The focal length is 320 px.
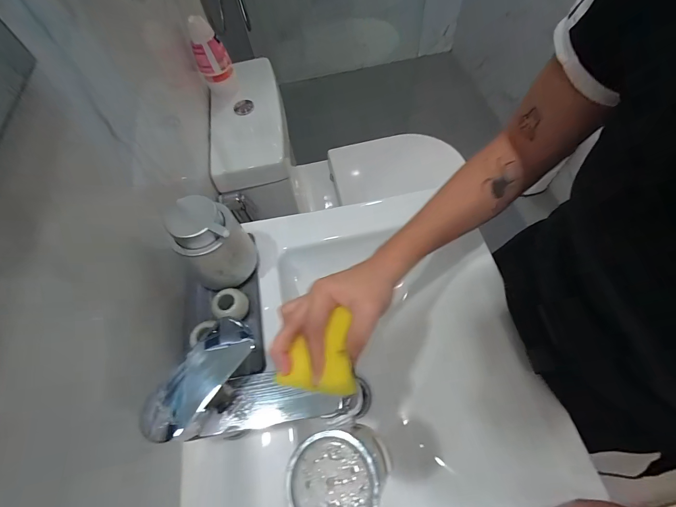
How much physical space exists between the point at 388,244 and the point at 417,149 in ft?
3.313

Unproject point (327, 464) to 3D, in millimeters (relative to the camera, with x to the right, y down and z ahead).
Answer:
(-7, 139, 211)

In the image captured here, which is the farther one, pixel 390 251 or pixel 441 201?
pixel 441 201

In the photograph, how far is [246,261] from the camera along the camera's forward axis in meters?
0.450

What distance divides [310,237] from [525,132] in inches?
12.30

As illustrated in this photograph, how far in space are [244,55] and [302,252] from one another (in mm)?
2027

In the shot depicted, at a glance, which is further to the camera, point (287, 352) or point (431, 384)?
point (431, 384)

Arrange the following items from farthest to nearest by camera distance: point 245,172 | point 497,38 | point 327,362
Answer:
point 497,38 → point 245,172 → point 327,362

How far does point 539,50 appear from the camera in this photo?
1521 millimetres

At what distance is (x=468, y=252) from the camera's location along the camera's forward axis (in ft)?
1.511

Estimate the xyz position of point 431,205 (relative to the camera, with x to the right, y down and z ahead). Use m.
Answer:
(0.104, -0.054, 0.356)

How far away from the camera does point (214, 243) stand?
36.7cm

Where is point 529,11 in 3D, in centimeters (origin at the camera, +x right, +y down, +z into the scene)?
(84.8, -106.6, 139.3)

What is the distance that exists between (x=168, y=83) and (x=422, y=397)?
0.739 metres

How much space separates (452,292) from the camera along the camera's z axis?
0.463 metres

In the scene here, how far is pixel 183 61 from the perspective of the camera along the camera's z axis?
0.674 m

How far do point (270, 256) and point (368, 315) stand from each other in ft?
0.820

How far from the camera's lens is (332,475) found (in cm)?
20.8

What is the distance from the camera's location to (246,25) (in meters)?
1.854

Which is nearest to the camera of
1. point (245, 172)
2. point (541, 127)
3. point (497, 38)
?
point (541, 127)

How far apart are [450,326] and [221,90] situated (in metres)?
0.737

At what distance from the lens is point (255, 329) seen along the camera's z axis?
1.378 ft

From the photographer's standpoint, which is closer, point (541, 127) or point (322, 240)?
point (541, 127)
